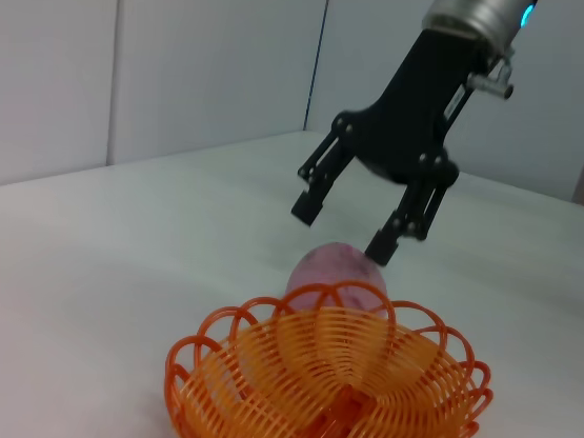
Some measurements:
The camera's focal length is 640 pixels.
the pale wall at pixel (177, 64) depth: 26.6 inches
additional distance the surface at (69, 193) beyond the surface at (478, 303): 3.0 inches
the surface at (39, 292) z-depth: 15.2 inches
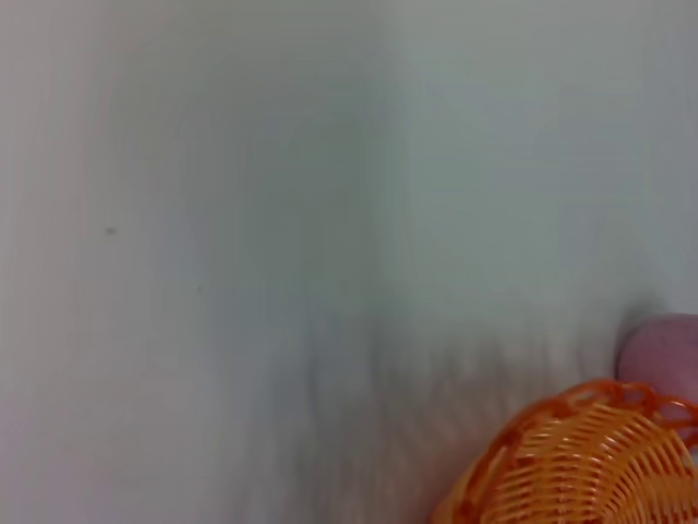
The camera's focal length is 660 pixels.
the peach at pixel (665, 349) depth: 11.0 inches
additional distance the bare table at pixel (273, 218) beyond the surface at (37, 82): 1.5 inches
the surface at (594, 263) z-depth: 12.4 inches
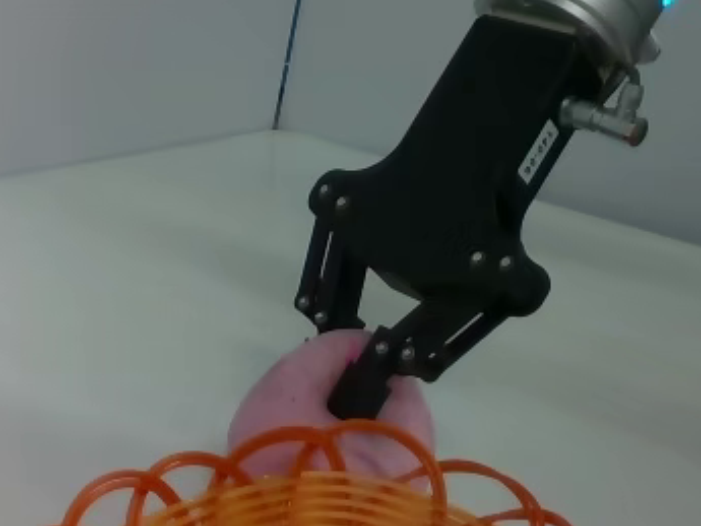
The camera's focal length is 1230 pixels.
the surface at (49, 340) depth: 19.3 inches
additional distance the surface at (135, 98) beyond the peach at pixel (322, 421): 16.0 inches
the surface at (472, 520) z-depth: 13.9 inches
